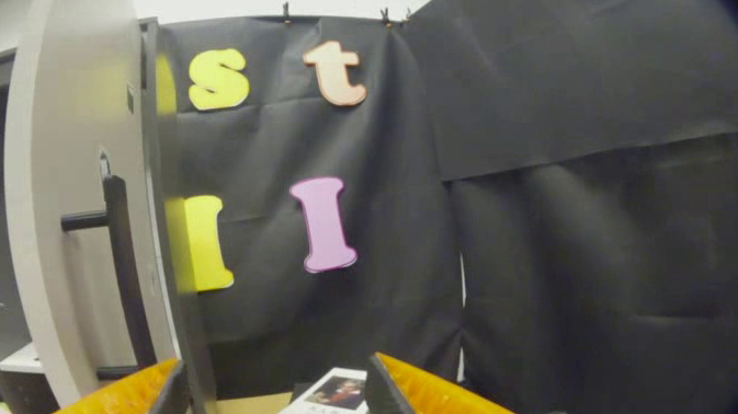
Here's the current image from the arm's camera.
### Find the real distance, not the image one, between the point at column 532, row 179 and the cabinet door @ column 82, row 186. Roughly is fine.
~90 centimeters

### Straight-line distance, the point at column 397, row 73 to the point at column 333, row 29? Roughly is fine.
~28 centimeters

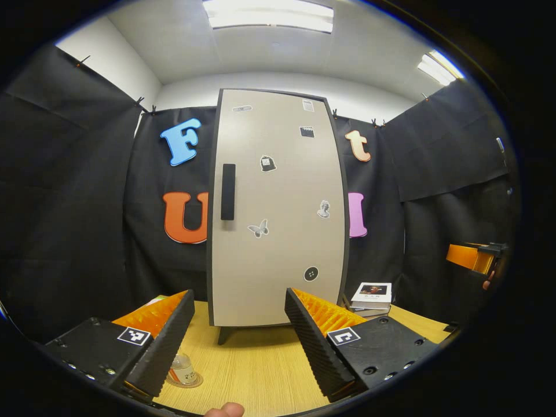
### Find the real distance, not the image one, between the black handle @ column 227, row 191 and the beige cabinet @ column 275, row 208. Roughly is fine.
~13 centimeters

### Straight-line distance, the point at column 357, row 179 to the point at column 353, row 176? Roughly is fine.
~4 centimeters

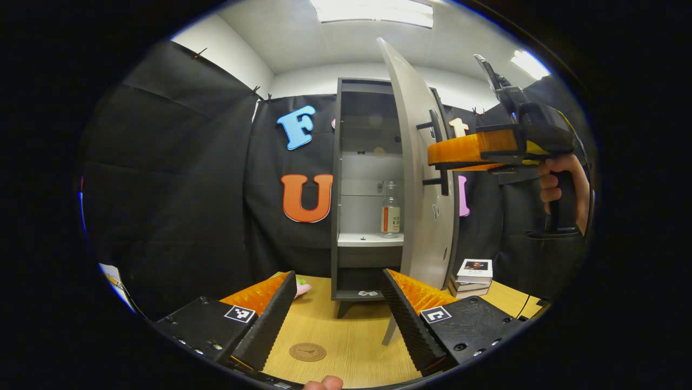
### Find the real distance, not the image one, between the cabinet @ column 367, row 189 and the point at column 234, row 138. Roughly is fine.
~85 centimeters

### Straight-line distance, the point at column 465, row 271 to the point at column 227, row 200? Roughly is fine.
~125 centimeters

